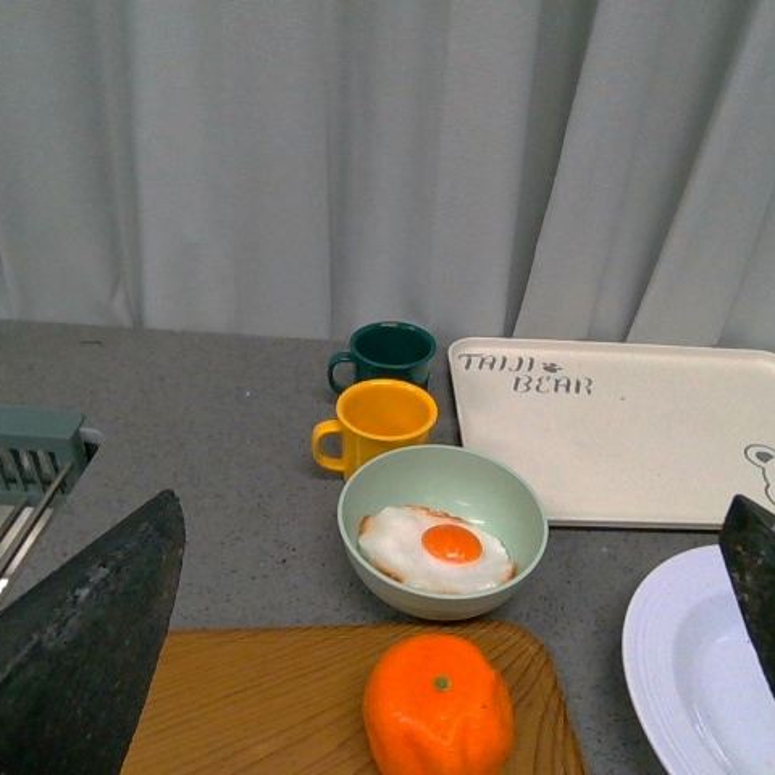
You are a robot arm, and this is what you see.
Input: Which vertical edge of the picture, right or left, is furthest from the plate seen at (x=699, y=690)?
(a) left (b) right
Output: (a) left
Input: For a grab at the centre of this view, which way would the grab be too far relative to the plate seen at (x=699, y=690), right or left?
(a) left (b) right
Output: (a) left
